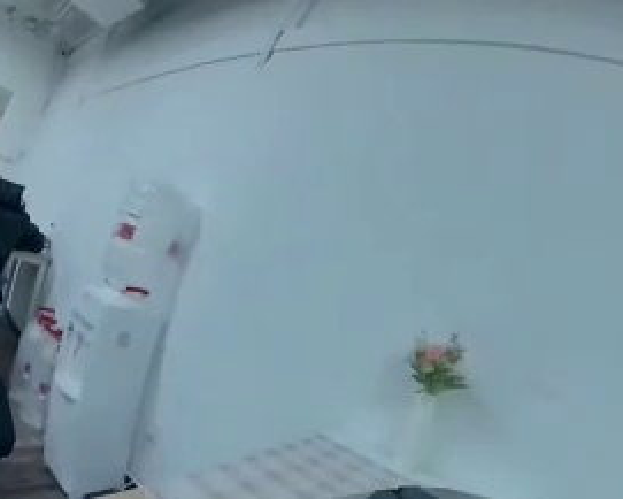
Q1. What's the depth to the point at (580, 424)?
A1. 585 mm

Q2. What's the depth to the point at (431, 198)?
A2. 1005 mm

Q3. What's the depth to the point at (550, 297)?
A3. 731 mm

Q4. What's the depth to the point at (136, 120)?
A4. 2347 mm

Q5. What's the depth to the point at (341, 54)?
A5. 1467 mm

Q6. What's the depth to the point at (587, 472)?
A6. 532 mm

